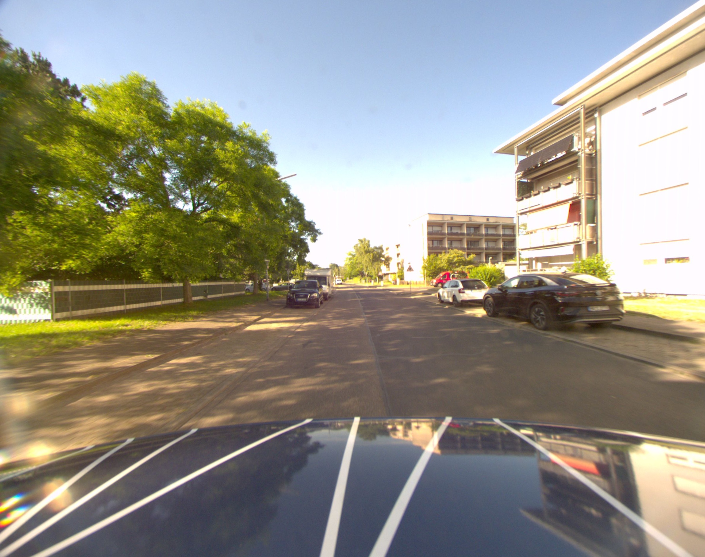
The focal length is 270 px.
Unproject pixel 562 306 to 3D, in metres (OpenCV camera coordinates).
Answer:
(5.34, 0.72, 6.75)

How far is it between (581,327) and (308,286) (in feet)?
47.8

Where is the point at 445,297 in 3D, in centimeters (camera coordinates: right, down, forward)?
(530, 107, 1524)

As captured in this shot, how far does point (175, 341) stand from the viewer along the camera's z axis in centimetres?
739

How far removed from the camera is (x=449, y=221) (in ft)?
168

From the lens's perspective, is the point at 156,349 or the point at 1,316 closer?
the point at 156,349

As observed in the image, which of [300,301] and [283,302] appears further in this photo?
[283,302]

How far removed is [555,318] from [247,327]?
9.65 metres

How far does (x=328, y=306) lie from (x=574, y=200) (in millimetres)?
16980

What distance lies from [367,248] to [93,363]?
6541 centimetres

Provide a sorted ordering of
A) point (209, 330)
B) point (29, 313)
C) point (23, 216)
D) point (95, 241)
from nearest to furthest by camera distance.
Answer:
point (23, 216), point (95, 241), point (209, 330), point (29, 313)

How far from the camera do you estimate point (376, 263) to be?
6841cm

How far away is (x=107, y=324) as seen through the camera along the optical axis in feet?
34.0

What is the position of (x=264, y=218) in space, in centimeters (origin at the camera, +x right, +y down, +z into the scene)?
(-540, -368, 1681)

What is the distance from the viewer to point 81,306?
1115 cm

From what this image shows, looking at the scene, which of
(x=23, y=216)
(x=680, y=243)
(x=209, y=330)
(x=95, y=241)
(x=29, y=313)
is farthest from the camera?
(x=680, y=243)

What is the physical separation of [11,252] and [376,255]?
65.2 m

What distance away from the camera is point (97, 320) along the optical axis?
11084 millimetres

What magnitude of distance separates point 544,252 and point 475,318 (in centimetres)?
1199

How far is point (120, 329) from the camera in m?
8.73

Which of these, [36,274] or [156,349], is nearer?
[156,349]

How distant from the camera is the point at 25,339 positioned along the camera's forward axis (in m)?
7.49

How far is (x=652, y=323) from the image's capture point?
296 inches
